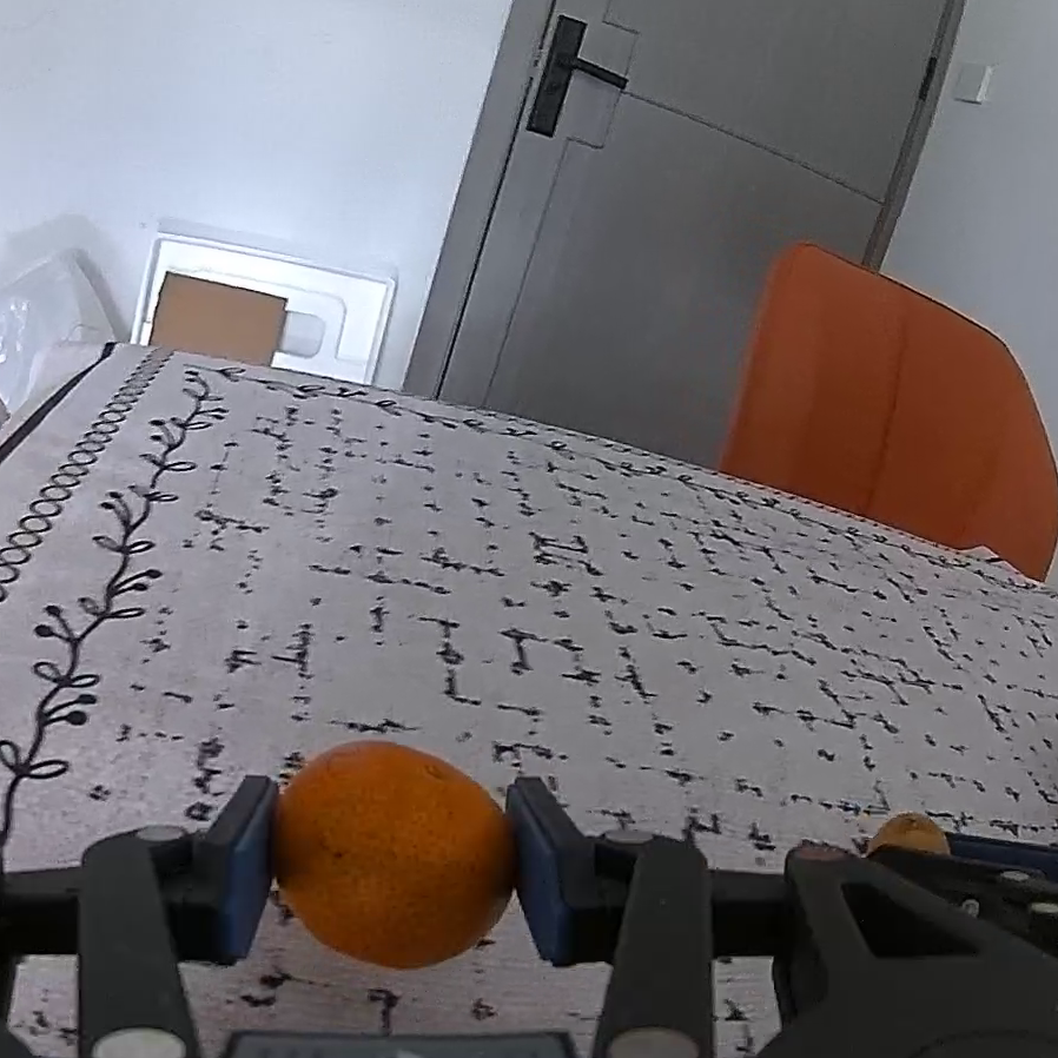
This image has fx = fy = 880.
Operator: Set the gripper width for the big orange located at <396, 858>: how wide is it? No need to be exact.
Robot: 0.04 metres
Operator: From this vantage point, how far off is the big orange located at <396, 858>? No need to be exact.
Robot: 0.12 metres
